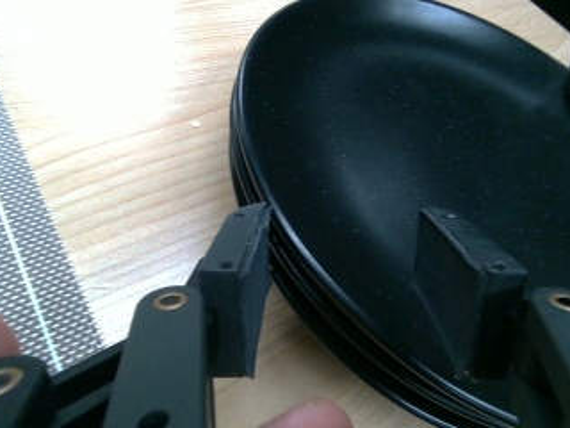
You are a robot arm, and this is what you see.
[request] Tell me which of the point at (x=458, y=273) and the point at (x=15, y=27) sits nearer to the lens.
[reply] point at (x=458, y=273)
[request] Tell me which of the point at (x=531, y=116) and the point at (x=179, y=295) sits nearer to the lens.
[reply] point at (x=179, y=295)
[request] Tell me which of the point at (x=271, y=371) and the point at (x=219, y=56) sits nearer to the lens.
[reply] point at (x=271, y=371)
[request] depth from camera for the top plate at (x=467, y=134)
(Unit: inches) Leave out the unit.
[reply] 7.8
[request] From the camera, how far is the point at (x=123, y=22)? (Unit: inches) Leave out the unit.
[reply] 8.1
